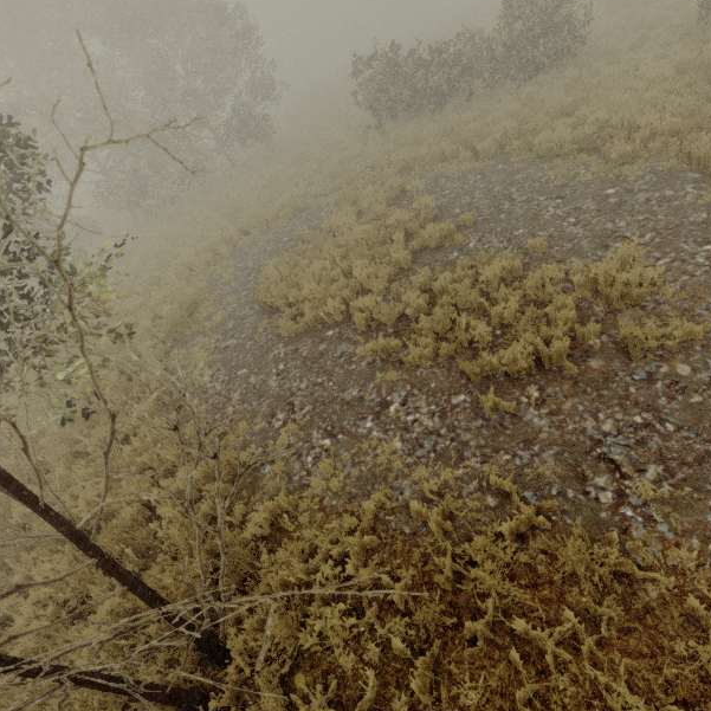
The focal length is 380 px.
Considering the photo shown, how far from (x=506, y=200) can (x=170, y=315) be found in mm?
9846

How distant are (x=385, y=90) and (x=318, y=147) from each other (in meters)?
5.22

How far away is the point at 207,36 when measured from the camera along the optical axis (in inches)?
875

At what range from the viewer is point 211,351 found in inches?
386

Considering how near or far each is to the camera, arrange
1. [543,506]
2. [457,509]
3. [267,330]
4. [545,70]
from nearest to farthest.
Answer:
[543,506]
[457,509]
[267,330]
[545,70]

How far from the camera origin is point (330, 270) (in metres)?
10.7

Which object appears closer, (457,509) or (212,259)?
(457,509)

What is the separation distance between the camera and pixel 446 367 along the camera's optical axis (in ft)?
21.0

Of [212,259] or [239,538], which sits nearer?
[239,538]

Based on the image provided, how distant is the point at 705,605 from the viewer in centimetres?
307

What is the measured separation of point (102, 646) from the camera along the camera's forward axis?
10.6 feet

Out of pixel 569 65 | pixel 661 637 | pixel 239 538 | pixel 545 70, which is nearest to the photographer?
pixel 661 637

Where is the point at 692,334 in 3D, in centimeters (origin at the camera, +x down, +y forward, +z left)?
(-29, 510, -456)

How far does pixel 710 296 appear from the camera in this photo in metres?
5.55

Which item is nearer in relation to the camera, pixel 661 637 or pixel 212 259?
pixel 661 637

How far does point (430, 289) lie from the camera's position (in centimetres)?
829

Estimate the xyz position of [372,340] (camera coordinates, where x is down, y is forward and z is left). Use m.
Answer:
(-0.31, 7.71, -0.34)

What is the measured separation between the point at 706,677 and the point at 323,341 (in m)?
7.00

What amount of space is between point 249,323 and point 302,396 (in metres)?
3.88

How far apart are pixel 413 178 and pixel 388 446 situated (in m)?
10.2

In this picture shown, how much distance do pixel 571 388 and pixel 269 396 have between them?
5.29 metres

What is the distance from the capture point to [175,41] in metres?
24.9

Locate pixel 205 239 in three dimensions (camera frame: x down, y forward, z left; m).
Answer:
(-4.88, 16.03, 6.32)
